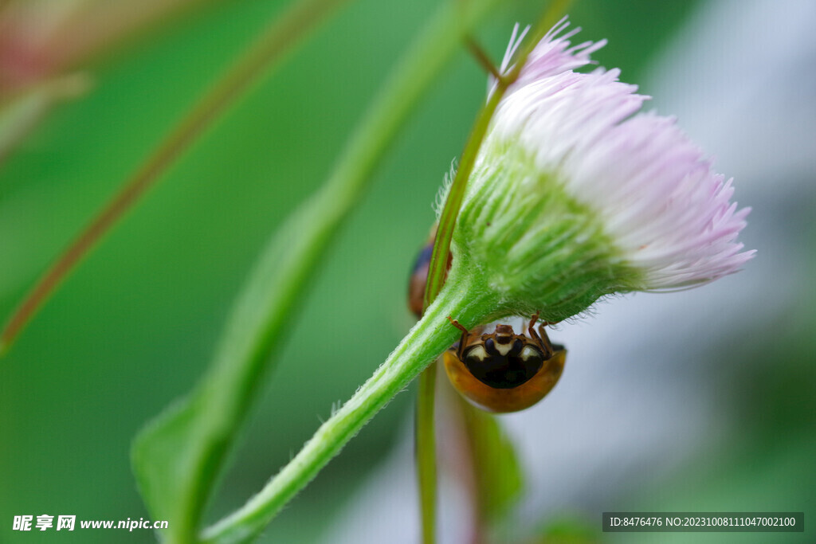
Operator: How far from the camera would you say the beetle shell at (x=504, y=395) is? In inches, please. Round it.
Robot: The depth is 2 in.
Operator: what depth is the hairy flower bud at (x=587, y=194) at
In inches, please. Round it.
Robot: Its depth is about 2 in.
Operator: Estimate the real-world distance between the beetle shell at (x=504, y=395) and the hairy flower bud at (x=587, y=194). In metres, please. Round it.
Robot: roughly 0.01 m
